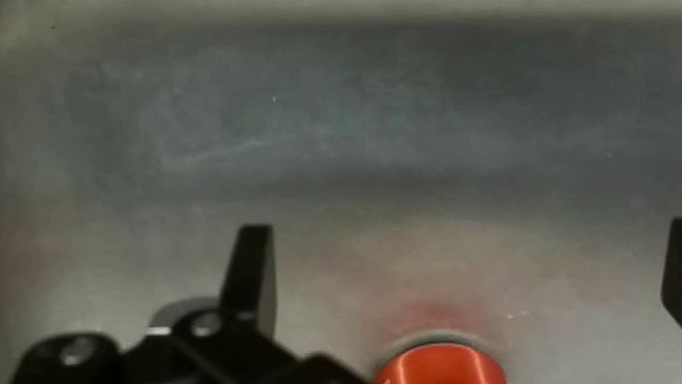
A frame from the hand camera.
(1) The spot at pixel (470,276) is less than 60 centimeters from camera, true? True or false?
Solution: True
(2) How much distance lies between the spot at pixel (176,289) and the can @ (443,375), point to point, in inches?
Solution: approx 4.1 inches
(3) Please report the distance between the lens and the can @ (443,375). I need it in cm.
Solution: It's roughly 27.5 centimeters from the lens.
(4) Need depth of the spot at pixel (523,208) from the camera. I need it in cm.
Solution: Its depth is about 26.2 centimeters.
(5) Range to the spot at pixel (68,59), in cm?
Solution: Looks like 22.0 centimeters.
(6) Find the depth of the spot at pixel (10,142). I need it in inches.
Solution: Around 8.7 inches.
